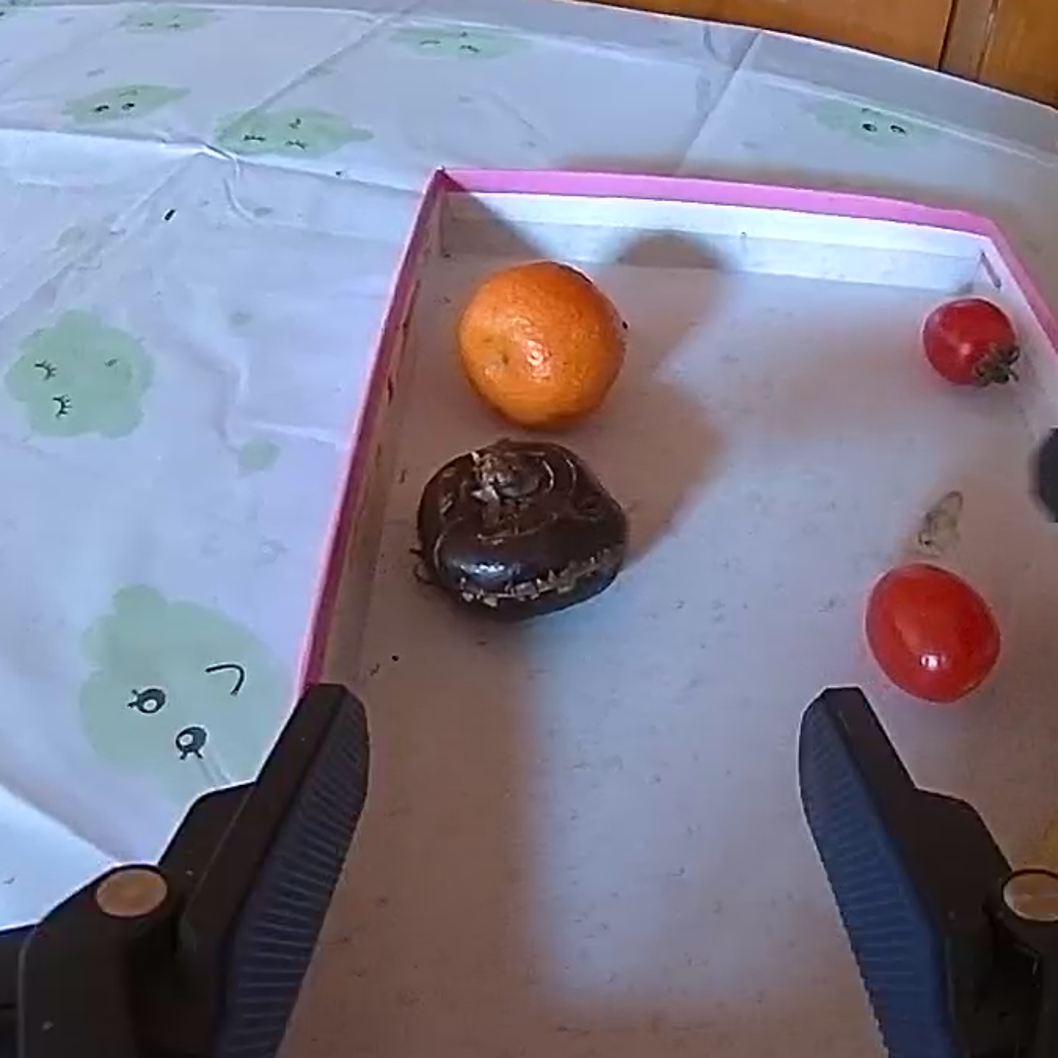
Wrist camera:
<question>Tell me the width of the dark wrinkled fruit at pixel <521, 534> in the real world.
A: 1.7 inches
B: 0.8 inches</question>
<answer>A</answer>
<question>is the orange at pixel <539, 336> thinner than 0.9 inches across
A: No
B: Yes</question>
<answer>A</answer>
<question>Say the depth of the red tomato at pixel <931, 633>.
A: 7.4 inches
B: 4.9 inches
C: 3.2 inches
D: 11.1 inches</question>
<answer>A</answer>
